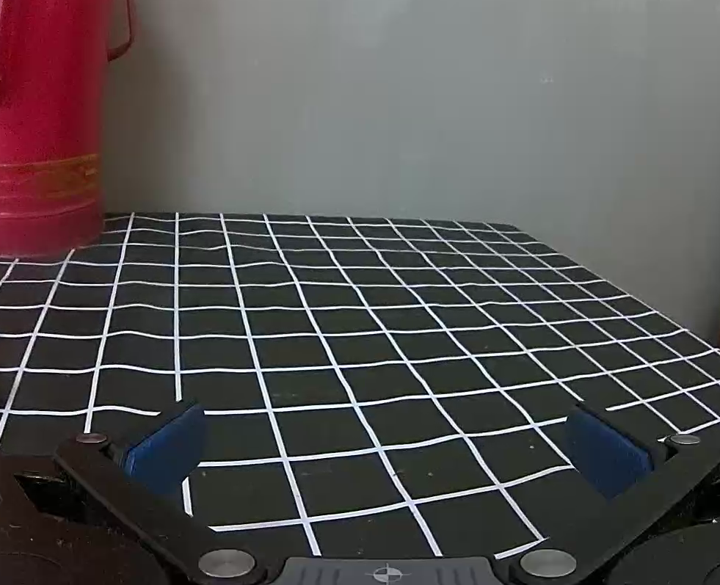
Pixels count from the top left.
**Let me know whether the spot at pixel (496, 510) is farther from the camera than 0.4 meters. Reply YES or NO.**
NO

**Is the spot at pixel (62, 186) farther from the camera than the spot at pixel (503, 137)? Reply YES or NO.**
NO

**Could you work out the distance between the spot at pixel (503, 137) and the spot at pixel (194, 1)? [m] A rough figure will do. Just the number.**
0.40

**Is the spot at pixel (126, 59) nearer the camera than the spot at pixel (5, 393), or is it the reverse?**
spot at pixel (5, 393)

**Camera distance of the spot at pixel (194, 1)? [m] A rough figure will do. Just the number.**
0.48

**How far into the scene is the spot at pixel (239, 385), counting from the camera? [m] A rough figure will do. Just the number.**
0.29

